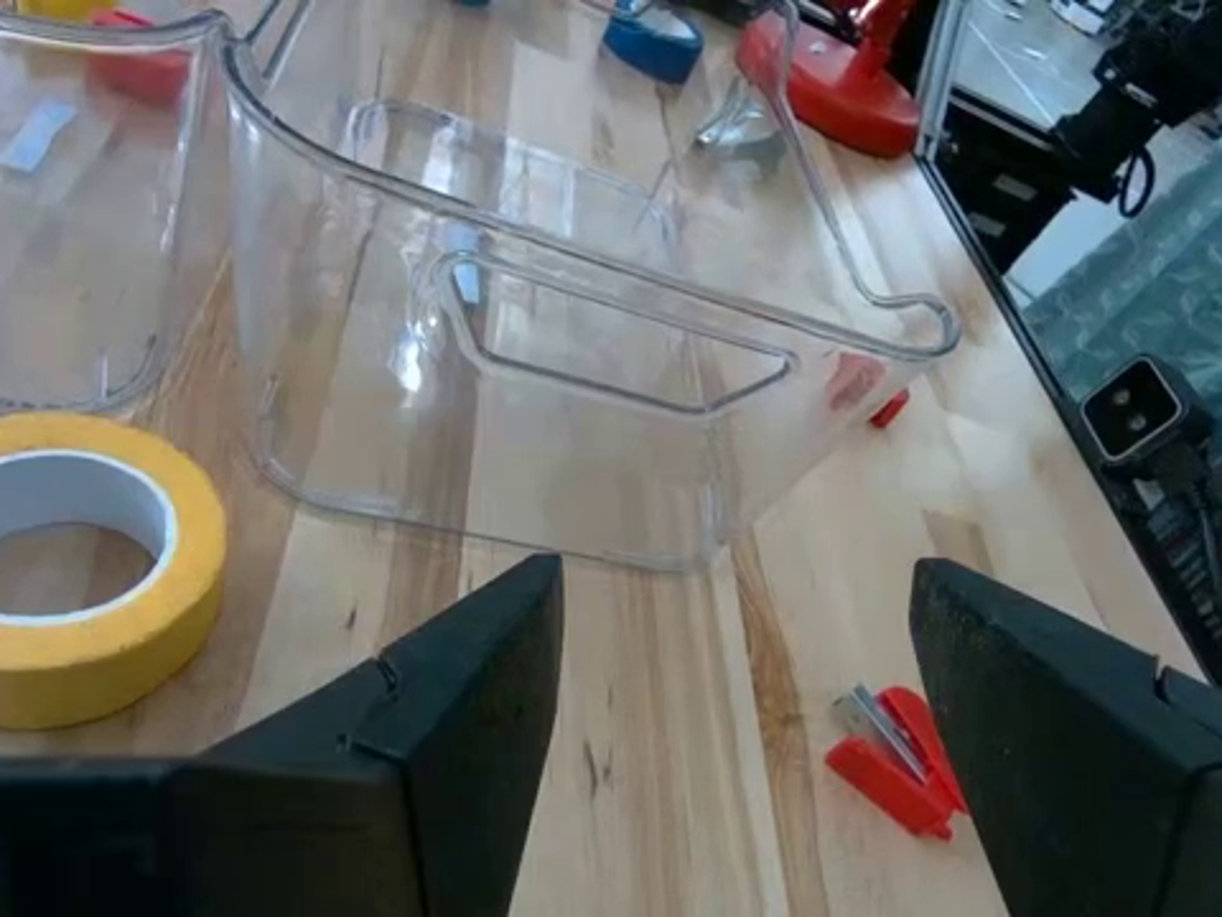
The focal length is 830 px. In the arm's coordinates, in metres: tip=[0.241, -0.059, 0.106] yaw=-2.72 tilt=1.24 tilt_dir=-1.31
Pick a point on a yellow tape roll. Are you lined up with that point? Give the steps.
Yellow tape roll: pixel (34, 559)
Going straight down, the gripper lands: below the image
Gap right in the image: about -0.119 m
Gap up in the image: about 0.057 m
Image right, in the arm's axes = (cos(yaw), sin(yaw)) = (cos(-2.72), sin(-2.72)) = (-0.912, -0.409)
Image up, in the arm's axes = (-sin(yaw), cos(yaw)) = (0.409, -0.912)
Move = gap right * image right + gap up * image up = -0.119 * (-0.912, -0.409) + 0.057 * (0.409, -0.912) = (0.132, -0.003) m
New position = tip + move = (0.241, -0.059) + (0.132, -0.003) = (0.373, -0.062) m
Length of the move = sqrt(0.132^2 + (-0.003)^2) = 0.132 m
Lined up (within 0.02 m)? 0.132 >= 0.02, so no
